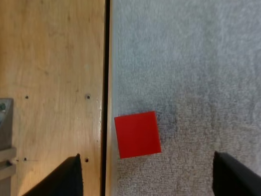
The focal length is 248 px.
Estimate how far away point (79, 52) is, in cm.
28.1
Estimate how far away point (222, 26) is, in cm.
27.6
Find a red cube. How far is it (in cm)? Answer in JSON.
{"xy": [138, 134], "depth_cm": 23.1}
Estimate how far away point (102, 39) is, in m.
0.28
